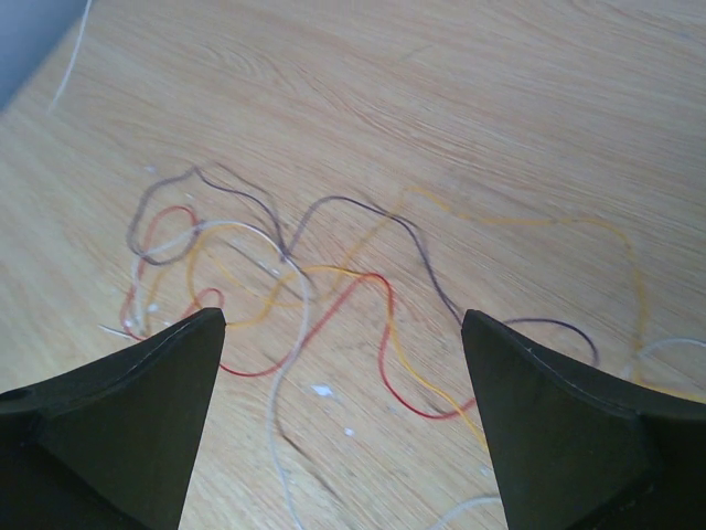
Along the camera's viewing axis, the spot at pixel [420, 207] is 34 centimetres out.
The depth of the spot at pixel [417, 453] is 29 centimetres.
Of the two, the spot at pixel [526, 423] and the spot at pixel [415, 103], the farther is the spot at pixel [415, 103].
The segment joining the spot at pixel [420, 207] and the spot at pixel [127, 119] has a length of 36 centimetres.
The scene depth at the spot at pixel [106, 409] is 8 centimetres.
Comparing the spot at pixel [127, 119] with the spot at pixel [588, 427], the nearer to the camera is the spot at pixel [588, 427].
